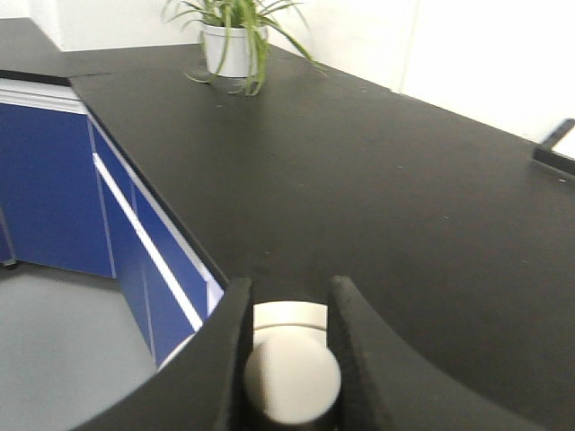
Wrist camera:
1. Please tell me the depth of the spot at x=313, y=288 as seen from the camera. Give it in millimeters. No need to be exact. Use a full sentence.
The camera sees the spot at x=313, y=288 at a depth of 491 mm.
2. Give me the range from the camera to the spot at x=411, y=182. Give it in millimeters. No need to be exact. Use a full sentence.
The spot at x=411, y=182 has a depth from the camera of 735 mm.
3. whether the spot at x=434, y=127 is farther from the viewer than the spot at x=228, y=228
Yes.
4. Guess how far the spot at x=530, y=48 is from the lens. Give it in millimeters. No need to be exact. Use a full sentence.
The estimated depth of the spot at x=530, y=48 from the camera is 891 mm.
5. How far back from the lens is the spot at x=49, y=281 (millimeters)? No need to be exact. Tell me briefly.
The depth of the spot at x=49, y=281 is 1579 mm.
